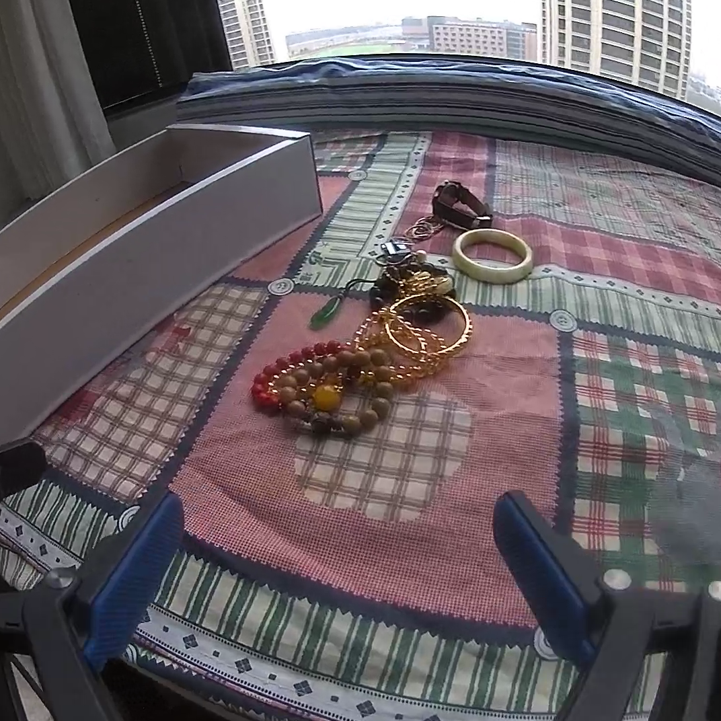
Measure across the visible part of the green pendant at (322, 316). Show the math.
True size: about 3.8 cm
Opposite edges: (310, 329), (342, 297)
Apparent size = sqrt((342 - 310)^2 + (329 - 297)^2) = 45 px
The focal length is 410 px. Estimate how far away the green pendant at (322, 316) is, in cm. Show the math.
Distance from the camera = focal length * true size / apparent size = 410 * 3.8 / 45 = 34.6 cm
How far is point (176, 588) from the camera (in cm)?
19.8
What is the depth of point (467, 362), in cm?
28.3
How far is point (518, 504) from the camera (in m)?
0.095
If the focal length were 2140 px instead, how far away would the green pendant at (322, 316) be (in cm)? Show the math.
Distance from the camera = focal length * true size / apparent size = 2140 * 3.8 / 45 = 180.7 cm
